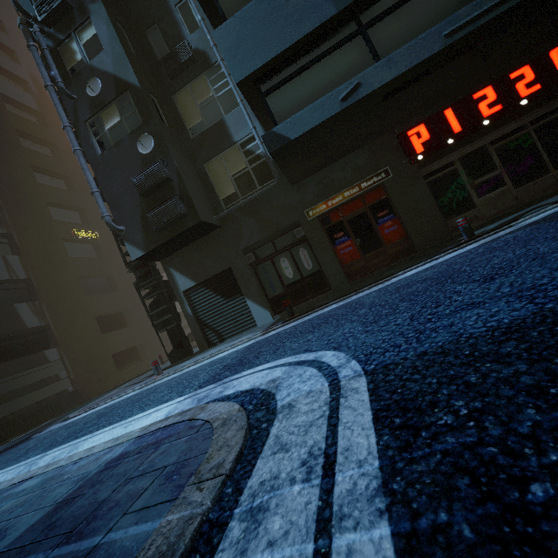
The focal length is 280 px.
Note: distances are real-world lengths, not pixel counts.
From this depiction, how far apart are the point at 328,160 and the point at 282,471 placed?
917 cm

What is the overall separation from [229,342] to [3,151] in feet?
72.3

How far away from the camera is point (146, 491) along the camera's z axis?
1.80 metres

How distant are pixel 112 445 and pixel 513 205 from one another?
11433 millimetres

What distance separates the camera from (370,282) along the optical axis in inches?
302

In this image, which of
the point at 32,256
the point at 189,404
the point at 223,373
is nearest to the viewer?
the point at 189,404

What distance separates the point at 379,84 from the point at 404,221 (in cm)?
414

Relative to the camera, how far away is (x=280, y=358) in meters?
3.78

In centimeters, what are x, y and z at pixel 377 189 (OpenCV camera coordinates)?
(328, -299, 933)

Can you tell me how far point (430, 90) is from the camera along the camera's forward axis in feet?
25.5

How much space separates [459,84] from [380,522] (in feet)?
34.9

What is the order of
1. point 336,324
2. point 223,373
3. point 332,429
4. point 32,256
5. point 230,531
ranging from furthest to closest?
point 32,256
point 223,373
point 336,324
point 332,429
point 230,531

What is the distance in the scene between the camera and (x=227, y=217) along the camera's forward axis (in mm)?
10453

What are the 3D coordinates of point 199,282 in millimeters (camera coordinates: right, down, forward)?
(-3107, 119, 10867)

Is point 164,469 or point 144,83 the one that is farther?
point 144,83

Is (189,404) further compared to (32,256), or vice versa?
(32,256)

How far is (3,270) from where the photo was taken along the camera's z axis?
51.5 ft

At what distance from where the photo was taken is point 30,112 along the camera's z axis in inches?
906

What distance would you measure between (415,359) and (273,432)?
3.51ft

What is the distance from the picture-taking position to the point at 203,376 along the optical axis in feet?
17.4

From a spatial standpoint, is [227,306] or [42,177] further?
[42,177]

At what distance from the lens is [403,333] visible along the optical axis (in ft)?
8.23

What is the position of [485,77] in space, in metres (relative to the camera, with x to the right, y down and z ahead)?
(6.11, -5.98, 8.27)
